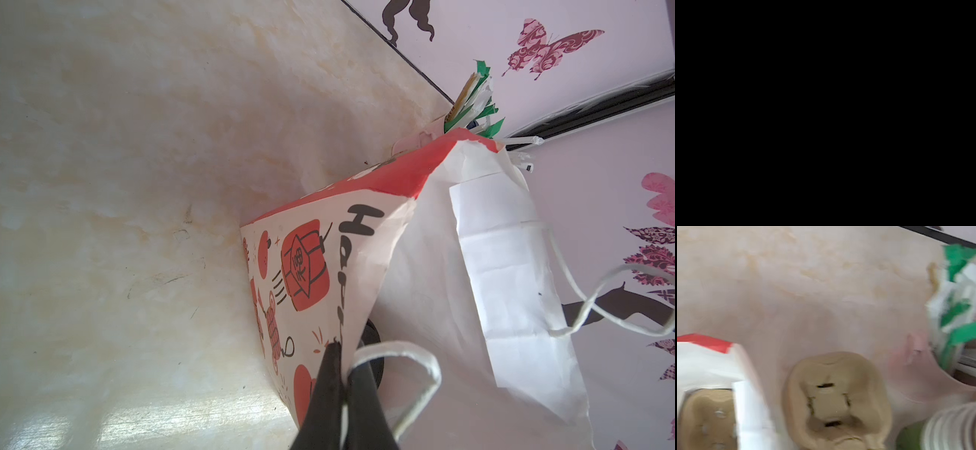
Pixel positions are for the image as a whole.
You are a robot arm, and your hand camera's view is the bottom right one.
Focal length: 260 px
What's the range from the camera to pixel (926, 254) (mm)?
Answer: About 595 mm.
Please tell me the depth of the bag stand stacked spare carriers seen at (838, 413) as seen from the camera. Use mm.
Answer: The depth is 365 mm.
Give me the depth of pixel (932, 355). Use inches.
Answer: 15.5 in from the camera.
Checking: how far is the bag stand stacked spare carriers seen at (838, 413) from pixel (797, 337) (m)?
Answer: Best guess: 0.162 m.
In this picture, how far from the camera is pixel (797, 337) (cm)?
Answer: Roughly 48.1 cm from the viewpoint.
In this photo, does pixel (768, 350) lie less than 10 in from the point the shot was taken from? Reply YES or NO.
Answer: NO
